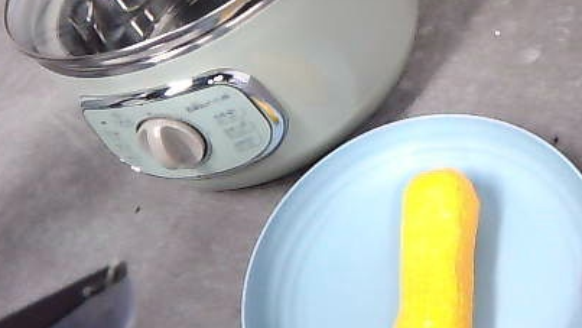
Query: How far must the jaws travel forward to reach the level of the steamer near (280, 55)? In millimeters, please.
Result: 235 mm
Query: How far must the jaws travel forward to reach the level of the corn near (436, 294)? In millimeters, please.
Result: 153 mm
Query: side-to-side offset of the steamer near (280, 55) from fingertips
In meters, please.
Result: left by 0.044 m
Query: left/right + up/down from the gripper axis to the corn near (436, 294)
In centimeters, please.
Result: right by 3.6 cm and down by 10.4 cm
